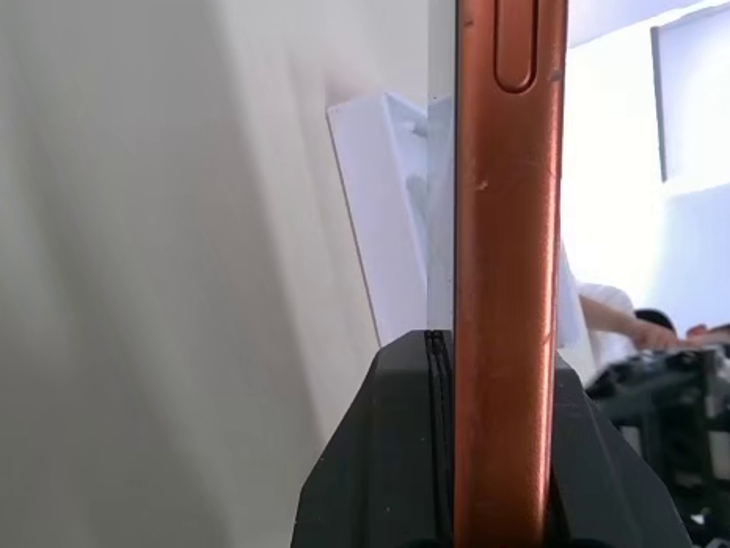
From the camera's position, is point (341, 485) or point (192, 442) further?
point (192, 442)

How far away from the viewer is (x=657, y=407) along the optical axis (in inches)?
10.18

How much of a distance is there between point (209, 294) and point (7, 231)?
0.148 feet

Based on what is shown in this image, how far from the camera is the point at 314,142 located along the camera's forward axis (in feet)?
0.654

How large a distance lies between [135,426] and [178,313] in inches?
1.00

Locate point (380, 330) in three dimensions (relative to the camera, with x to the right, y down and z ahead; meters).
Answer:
(0.006, 0.019, 0.210)

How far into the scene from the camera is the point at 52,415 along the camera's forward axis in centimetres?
9.5

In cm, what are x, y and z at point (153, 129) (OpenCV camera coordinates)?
(-4.4, -3.0, 13.3)

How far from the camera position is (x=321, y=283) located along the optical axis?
7.12 inches

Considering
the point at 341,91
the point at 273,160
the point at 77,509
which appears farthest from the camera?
the point at 341,91

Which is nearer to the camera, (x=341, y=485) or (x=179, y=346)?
(x=341, y=485)

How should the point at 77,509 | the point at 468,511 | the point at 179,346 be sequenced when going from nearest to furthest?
the point at 468,511 → the point at 77,509 → the point at 179,346

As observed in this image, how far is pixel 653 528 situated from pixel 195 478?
0.083 meters

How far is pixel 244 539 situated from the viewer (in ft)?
0.398

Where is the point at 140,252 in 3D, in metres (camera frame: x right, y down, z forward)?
(-0.042, -0.004, 0.120)

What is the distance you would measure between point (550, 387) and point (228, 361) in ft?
0.294

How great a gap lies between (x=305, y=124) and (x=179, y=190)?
0.232 feet

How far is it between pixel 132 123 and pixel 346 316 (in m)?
0.086

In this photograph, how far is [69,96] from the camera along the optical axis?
0.114m

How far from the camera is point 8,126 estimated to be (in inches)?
4.00

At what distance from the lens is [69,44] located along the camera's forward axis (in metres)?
0.118

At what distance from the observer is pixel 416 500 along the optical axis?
62 millimetres
